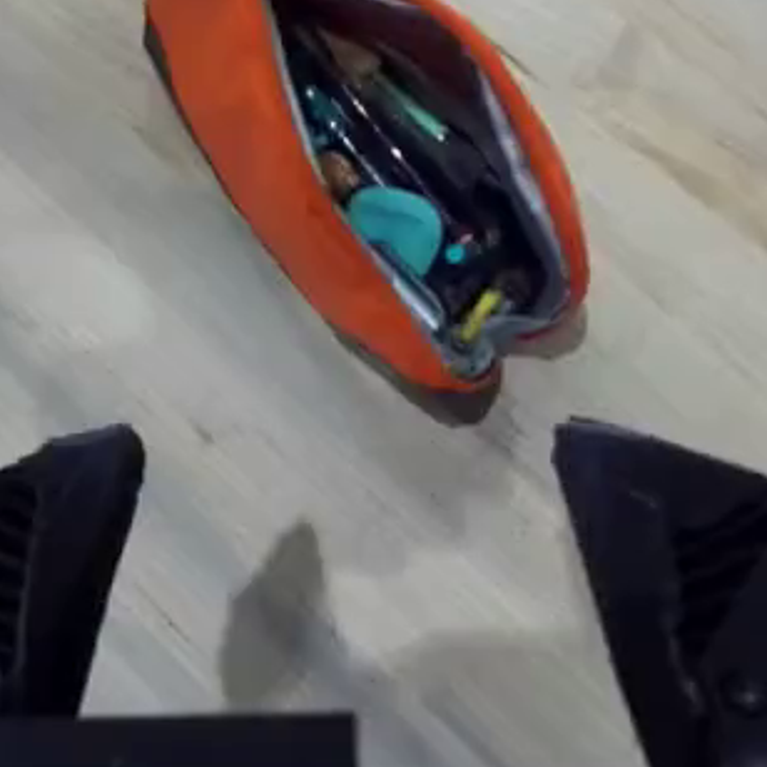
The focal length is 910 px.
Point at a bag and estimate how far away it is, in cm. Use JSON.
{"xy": [317, 58], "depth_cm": 36.4}
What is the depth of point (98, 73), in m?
0.416
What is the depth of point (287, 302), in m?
0.385
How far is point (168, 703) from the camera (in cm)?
35.6
